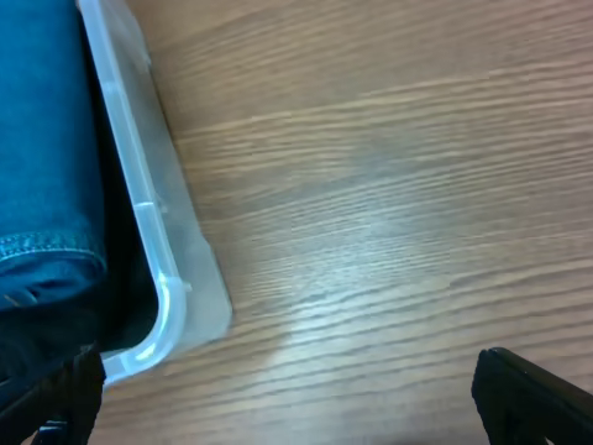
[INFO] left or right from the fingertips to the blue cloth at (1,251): left
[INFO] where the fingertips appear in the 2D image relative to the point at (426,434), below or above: above
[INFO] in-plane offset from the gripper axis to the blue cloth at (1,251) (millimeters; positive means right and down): -146, 27
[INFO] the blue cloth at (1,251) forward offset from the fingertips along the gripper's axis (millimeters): 104
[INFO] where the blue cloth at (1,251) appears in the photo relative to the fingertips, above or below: above
